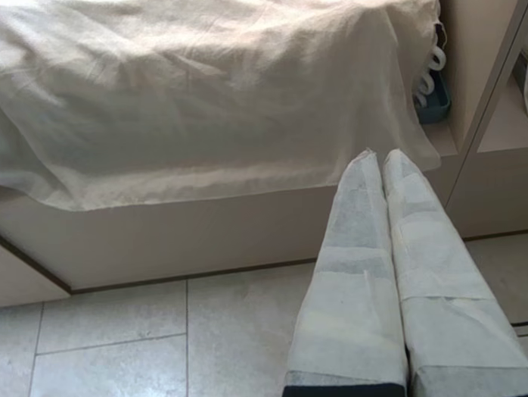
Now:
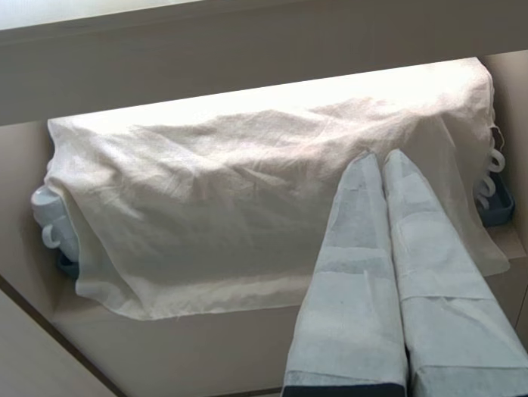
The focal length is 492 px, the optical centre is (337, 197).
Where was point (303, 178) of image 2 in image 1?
[239, 68]
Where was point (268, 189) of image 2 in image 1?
[202, 78]
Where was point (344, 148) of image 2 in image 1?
[283, 38]
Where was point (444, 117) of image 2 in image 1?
[389, 10]
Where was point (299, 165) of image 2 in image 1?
[235, 54]
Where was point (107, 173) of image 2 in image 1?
[17, 53]
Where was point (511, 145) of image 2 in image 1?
[453, 43]
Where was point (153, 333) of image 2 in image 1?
[86, 223]
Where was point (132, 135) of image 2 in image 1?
[43, 10]
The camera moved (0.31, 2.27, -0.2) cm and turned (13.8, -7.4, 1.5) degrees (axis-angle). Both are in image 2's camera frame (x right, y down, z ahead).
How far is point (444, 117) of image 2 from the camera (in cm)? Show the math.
Match in image 1: (389, 10)
Lens distortion: small
With the camera's turn undone = (389, 10) rotated by (-13.8, 7.4, -1.5) degrees = (446, 132)
Shift in y = 132 - 117 = 15 px
Pixels from centre = 132 - 197 = -65 px
Depth = (focal length × move down - pixels from centre × move ahead) / shift = (492 × 2.27 - (-65) × (-0.2)) / 15 = (1116.84 - 13) / 15 = 1103.84 / 15 = 73.6 cm
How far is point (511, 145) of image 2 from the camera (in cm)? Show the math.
Match in image 1: (453, 43)
Lens distortion: small
With the camera's turn undone = (453, 43) rotated by (-13.8, 7.4, -1.5) degrees = (513, 159)
Shift in y = 159 - 145 = 14 px
Pixels from centre = 159 - 197 = -38 px
Depth = (focal length × move down - pixels from centre × move ahead) / shift = (492 × 2.27 - (-38) × (-0.2)) / 14 = (1116.84 - 7.6) / 14 = 1109.24 / 14 = 79.2 cm
